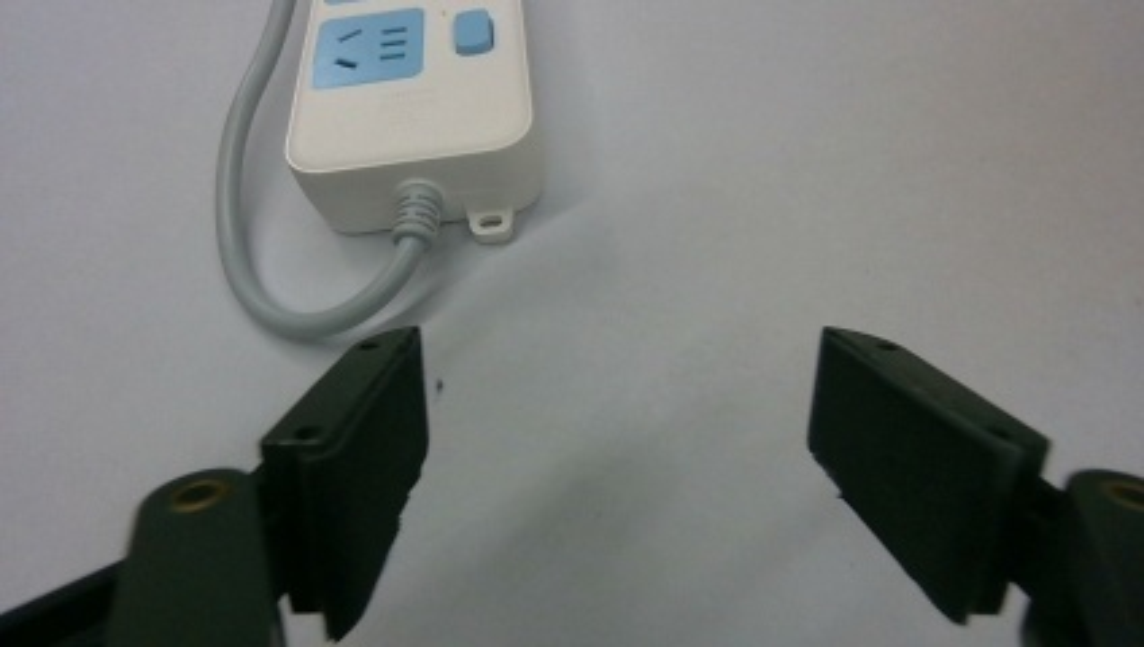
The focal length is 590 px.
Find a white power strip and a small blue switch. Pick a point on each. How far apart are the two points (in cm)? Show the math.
White power strip: at (414, 90), depth ≈ 17.0 cm
Small blue switch: at (473, 39), depth ≈ 17.9 cm
Offset in the image plane ≈ 2.5 cm
Depth offset = 17.9 − 17.0 = 0.9 cm
Straight-line distance = √(offset in the image plane² + depth offset²) = √(2.5² + 0.9²) = 2.7 cm
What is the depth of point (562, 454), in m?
0.145
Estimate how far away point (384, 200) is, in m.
0.167
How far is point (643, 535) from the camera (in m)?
0.134
